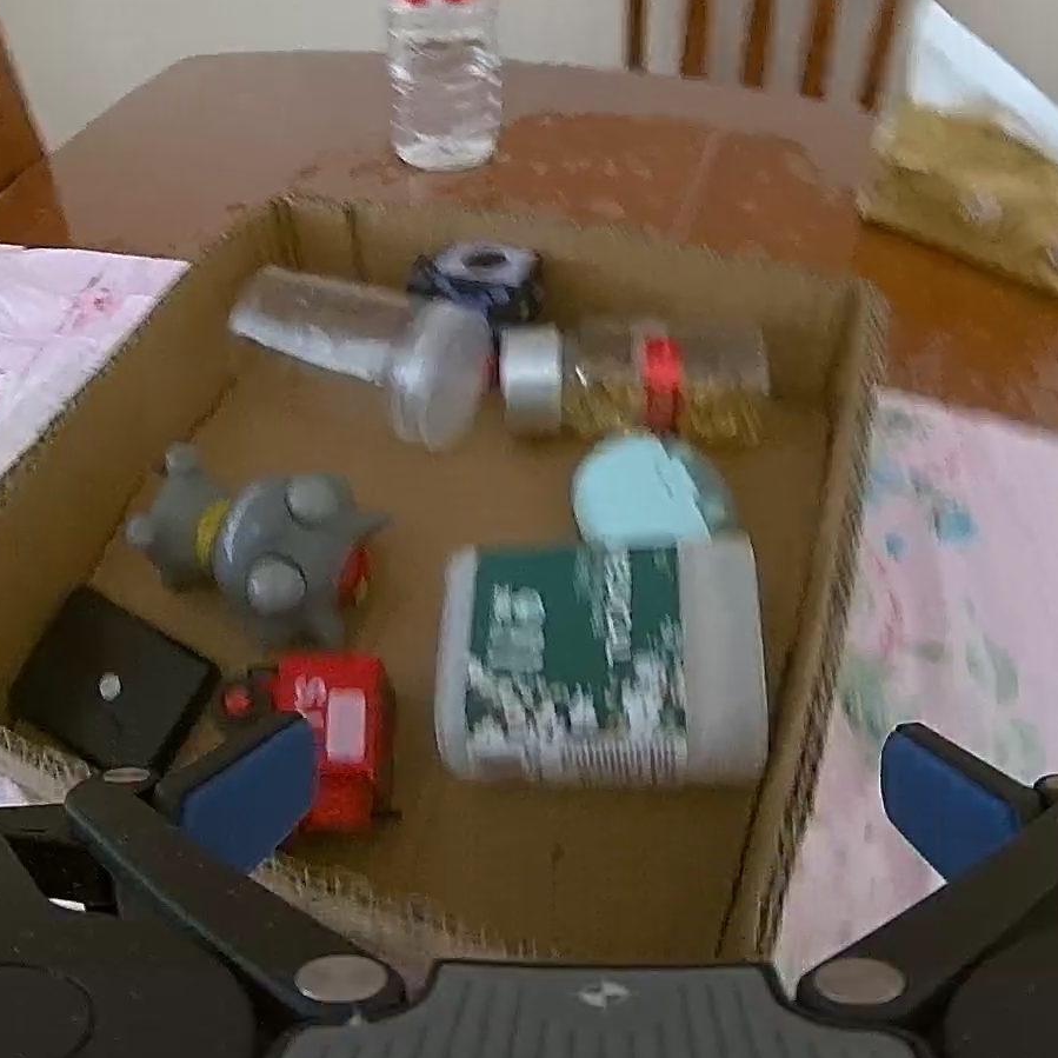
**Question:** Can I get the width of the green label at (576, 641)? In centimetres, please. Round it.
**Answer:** ~5 centimetres

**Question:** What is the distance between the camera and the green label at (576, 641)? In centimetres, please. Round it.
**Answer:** ~22 centimetres

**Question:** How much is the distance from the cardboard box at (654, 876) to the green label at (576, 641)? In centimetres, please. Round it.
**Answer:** ~7 centimetres

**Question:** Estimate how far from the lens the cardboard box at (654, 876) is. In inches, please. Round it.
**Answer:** ~9 inches

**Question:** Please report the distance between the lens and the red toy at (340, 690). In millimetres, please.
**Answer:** ~231 millimetres

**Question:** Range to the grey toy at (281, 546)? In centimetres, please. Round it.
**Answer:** ~25 centimetres

